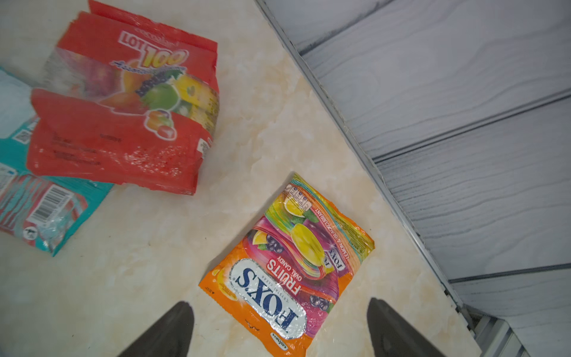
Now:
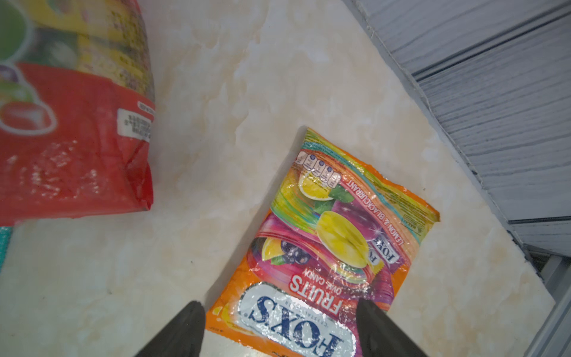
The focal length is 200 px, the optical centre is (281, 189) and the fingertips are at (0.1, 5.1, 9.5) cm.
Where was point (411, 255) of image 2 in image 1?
[354, 268]
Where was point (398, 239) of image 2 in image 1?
[345, 254]
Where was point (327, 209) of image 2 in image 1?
[300, 222]
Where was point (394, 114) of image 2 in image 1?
[352, 177]
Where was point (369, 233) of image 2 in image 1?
[326, 246]
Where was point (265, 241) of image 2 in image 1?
[257, 232]
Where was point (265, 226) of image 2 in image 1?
[258, 223]
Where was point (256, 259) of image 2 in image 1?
[249, 242]
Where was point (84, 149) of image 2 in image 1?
[181, 151]
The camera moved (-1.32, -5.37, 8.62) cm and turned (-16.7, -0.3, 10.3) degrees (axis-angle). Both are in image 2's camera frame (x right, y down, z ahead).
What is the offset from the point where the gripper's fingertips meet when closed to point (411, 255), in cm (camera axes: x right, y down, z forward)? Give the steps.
Match in image 1: (354, 268)
Lens distortion: small
Without the rotation = (354, 268) rotated by (16.7, 0.3, -10.3) degrees = (358, 193)
Disparity in y = 193 - 255 = -62 px
Pixels from centre = 193 - 189 = 4 px
Depth = (focal length * move down - pixels from centre * move ahead) / disparity = (200 * (-5.37) - 4 * 8.62) / (-62) = (-1074 - 34.48) / (-62) = -1108.48 / (-62) = 17.9 cm
Right of the camera ~ 11.6 cm
Down from the camera ~ 5.5 cm
From the fingertips = (right, down, depth) - fingertips = (11.6, 5.5, 17.9) - (0.1, 5.1, 9.5) = (11.5, 0.4, 8.4) cm
If I closed now, would that point be between the fingertips? no
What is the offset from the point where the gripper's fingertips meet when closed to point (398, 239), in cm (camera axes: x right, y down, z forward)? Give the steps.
Match in image 1: (345, 254)
Lens distortion: small
Without the rotation = (345, 254) rotated by (16.7, 0.3, -10.3) degrees = (349, 182)
Disparity in y = 182 - 239 = -57 px
Pixels from centre = 182 - 189 = -7 px
Depth = (focal length * move down - pixels from centre * move ahead) / disparity = (200 * (-5.37) - (-7) * 8.62) / (-57) = (-1074 - (-60.34)) / (-57) = -1013.66 / (-57) = 17.8 cm
Right of the camera ~ 10.5 cm
Down from the camera ~ 4.0 cm
From the fingertips = (right, down, depth) - fingertips = (10.5, 4.0, 17.8) - (0.1, 5.1, 9.5) = (10.4, -1.1, 8.3) cm
If I closed now, would that point be between the fingertips? no
